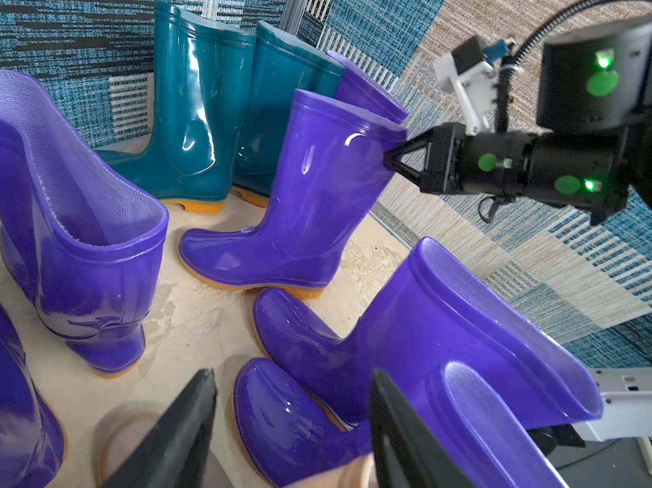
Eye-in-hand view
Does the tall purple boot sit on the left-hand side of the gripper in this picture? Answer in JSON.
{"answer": false}
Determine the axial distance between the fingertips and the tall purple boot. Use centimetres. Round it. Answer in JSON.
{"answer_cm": 30}
